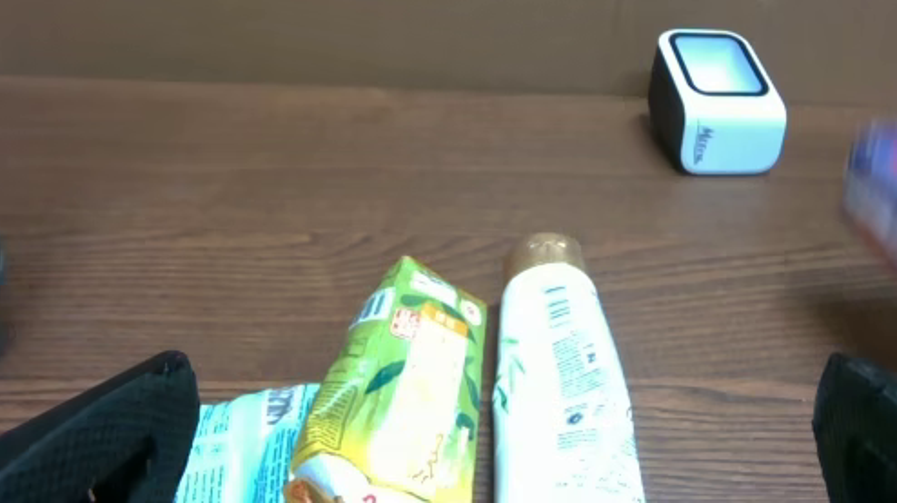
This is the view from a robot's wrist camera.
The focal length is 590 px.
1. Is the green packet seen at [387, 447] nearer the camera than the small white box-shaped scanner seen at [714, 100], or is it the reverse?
The nearer one is the green packet.
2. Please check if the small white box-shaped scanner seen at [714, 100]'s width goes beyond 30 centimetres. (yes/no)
No
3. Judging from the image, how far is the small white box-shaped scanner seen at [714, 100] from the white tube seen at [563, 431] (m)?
That's roughly 0.33 metres.
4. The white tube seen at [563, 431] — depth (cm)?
I'd estimate 24 centimetres.
